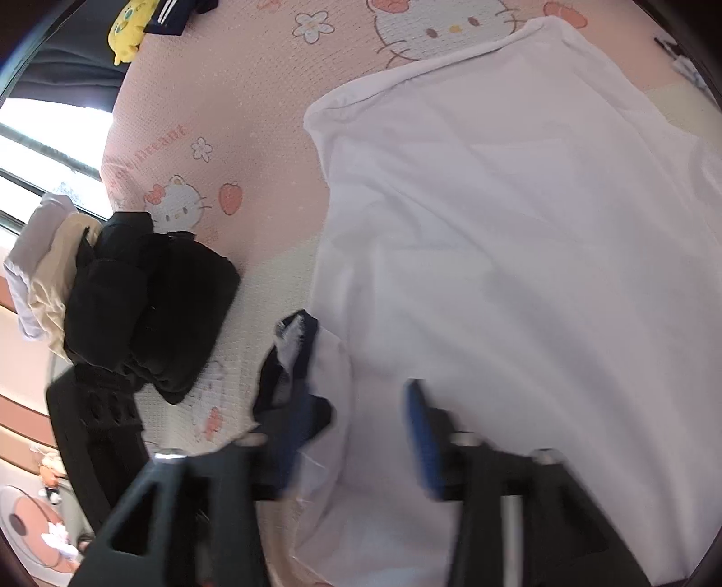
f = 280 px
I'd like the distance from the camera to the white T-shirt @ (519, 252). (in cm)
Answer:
The depth is 12.0 centimeters.
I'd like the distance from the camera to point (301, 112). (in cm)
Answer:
The depth is 31.0 centimeters.
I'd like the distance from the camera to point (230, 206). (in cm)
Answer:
The depth is 46.9 centimeters.
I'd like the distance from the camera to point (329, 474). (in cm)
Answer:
The depth is 14.4 centimeters.
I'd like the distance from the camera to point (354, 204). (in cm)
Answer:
The depth is 21.5 centimeters.
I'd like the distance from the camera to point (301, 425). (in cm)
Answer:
The depth is 9.5 centimeters.
